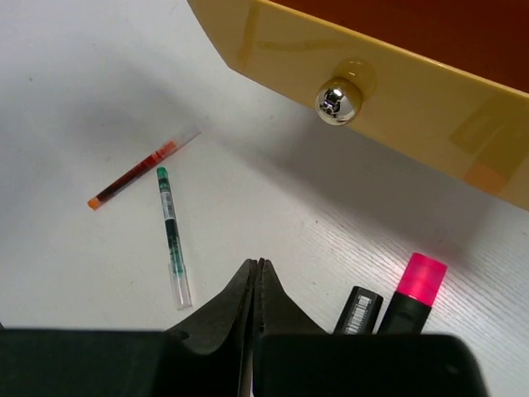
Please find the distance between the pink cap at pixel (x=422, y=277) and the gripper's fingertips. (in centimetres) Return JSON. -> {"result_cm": 16.1}
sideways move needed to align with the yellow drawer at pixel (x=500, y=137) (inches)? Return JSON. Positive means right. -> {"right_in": 3.9}
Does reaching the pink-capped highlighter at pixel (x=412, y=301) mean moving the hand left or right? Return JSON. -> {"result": "right"}
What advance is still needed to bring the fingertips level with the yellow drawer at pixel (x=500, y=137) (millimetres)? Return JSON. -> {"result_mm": 41}
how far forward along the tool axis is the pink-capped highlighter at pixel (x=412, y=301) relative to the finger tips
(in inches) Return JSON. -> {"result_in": 1.7}
